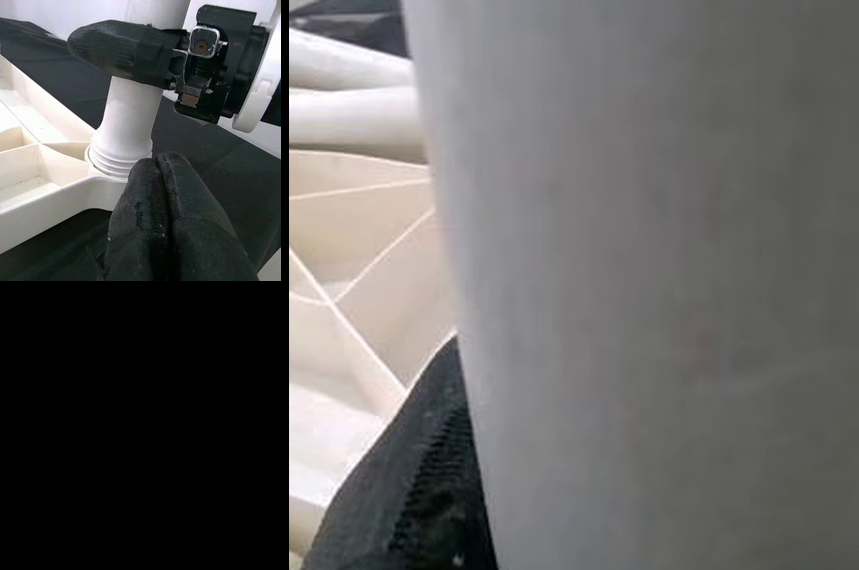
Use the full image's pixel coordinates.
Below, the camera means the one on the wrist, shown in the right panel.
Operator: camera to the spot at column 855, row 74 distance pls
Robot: ~1.6 in.
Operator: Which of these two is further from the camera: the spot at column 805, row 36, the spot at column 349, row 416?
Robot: The spot at column 349, row 416.
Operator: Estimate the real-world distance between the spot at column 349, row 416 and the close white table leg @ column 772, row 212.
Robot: ~7.4 in.
